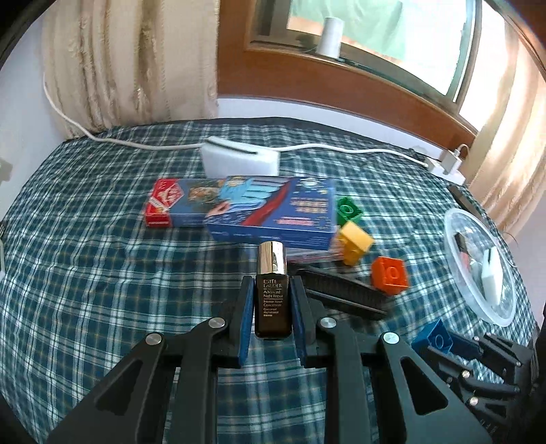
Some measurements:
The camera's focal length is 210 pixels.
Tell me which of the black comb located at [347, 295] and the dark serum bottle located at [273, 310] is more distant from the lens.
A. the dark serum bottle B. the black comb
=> B
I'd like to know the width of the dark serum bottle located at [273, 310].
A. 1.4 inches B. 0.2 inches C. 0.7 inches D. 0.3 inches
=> C
